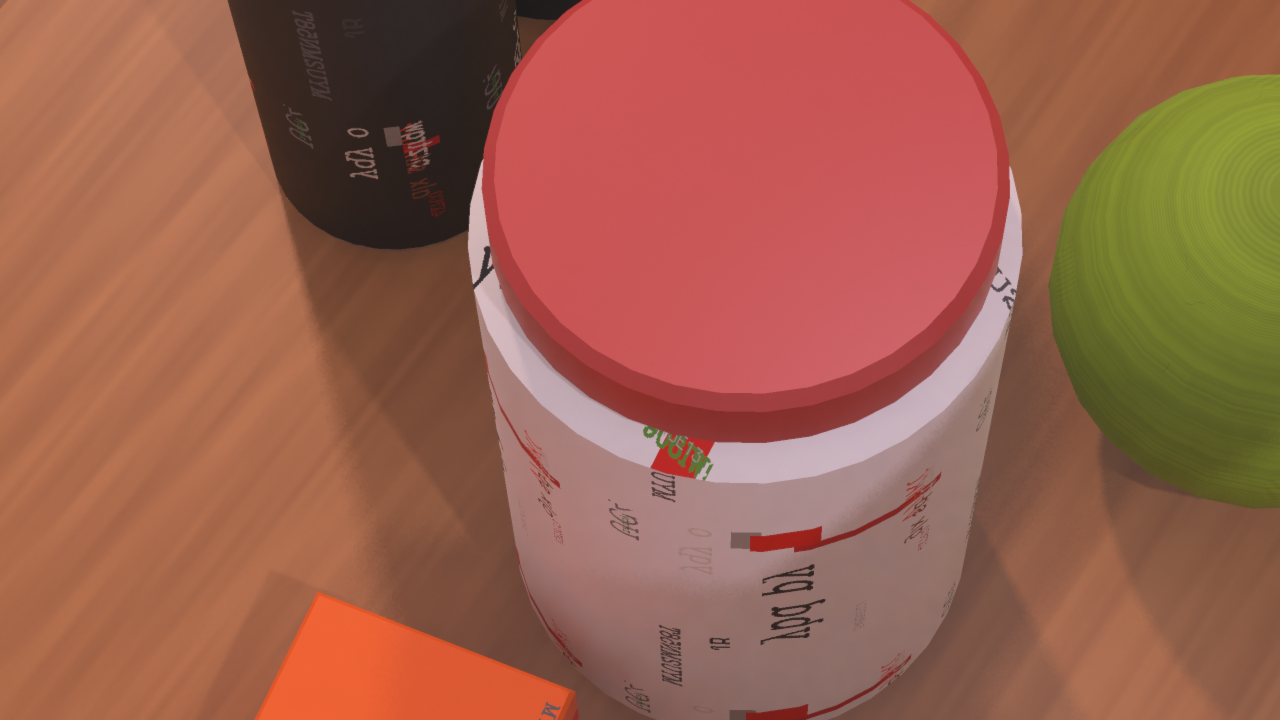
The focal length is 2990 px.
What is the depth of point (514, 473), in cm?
50.3
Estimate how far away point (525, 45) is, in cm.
62.4
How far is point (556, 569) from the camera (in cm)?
51.7
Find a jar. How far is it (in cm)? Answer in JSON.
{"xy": [743, 341], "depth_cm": 43.4}
